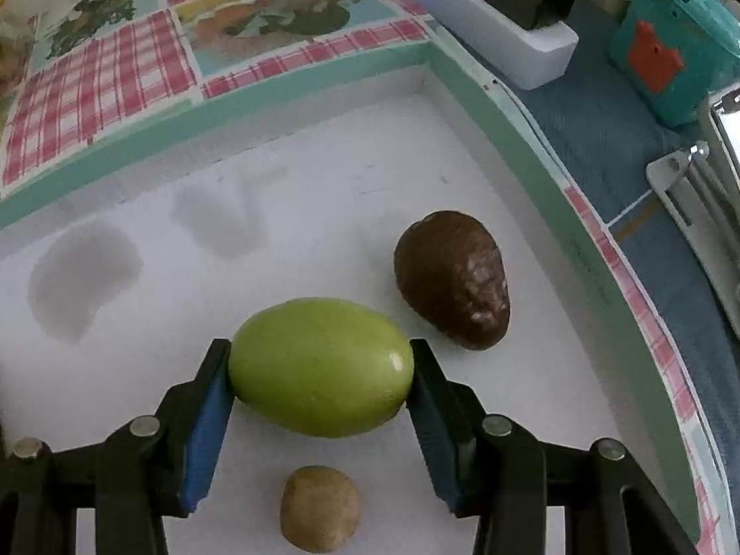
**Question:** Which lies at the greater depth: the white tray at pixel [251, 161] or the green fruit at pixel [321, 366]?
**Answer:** The white tray is deeper.

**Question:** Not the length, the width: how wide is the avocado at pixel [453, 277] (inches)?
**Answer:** That'd be about 1.2 inches.

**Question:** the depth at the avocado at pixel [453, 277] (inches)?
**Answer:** Somewhere near 4.3 inches.

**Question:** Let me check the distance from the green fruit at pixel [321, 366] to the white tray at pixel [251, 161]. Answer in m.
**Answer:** The distance is about 0.097 meters.

